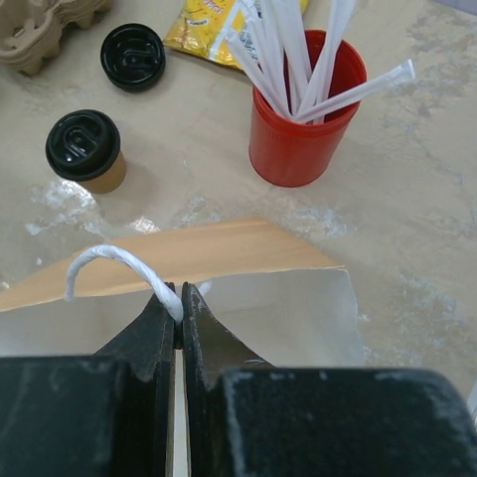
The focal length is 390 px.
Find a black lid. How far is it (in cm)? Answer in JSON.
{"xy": [132, 52], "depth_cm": 55.4}
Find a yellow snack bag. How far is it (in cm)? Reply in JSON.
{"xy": [201, 29], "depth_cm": 54.8}
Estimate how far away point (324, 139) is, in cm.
38.9
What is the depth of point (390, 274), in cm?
46.2
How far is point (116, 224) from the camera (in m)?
0.522
